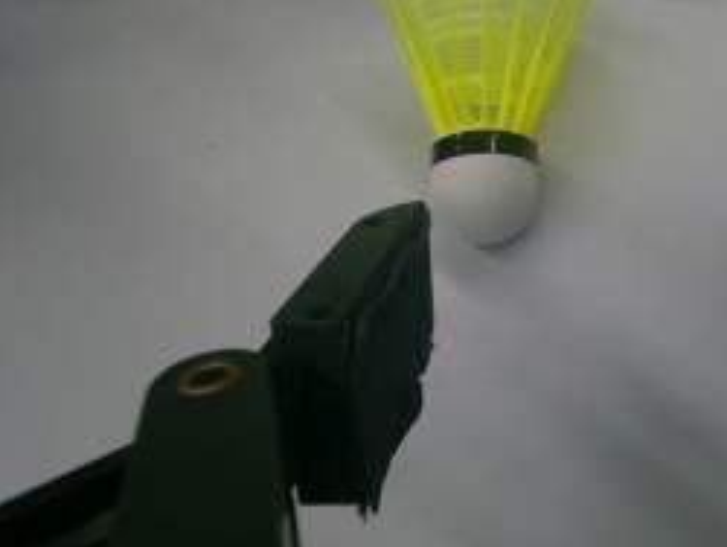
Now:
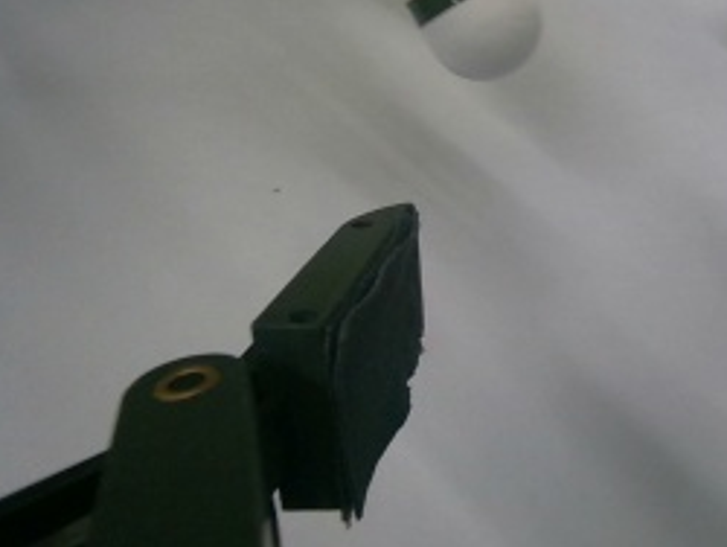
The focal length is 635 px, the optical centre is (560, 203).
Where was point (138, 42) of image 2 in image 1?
[91, 44]
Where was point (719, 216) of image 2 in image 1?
[621, 115]
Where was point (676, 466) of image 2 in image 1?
[585, 328]
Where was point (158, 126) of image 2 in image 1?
[108, 108]
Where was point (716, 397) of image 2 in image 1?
[622, 264]
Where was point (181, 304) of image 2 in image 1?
[125, 249]
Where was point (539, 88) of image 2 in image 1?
hidden
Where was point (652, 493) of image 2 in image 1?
[563, 353]
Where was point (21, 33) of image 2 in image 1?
out of view
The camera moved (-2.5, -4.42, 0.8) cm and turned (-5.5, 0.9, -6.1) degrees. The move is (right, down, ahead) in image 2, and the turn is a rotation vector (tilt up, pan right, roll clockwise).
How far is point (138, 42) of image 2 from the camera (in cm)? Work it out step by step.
Match in image 1: (91, 44)
Lens distortion: small
With the camera's turn undone = (91, 44) rotated by (5.5, -0.9, 6.1) degrees = (83, -77)
Disparity in y = -77 - 42 = -119 px
Pixels from centre = -77 - 203 = -280 px
Depth = (focal length * move down - pixels from centre * move ahead) / disparity = (635 * (-4.42) - (-280) * 0.8) / (-119) = (-2806.7 - (-224)) / (-119) = -2582.7 / (-119) = 21.7 cm
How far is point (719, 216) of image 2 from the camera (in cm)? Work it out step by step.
Match in image 1: (621, 115)
Lens distortion: small
With the camera's turn undone = (621, 115) rotated by (5.5, -0.9, 6.1) degrees = (624, 59)
Disparity in y = 59 - 216 = -157 px
Pixels from centre = 59 - 203 = -144 px
Depth = (focal length * move down - pixels from centre * move ahead) / disparity = (635 * (-4.42) - (-144) * 0.8) / (-157) = (-2806.7 - (-115.2)) / (-157) = -2691.5 / (-157) = 17.1 cm
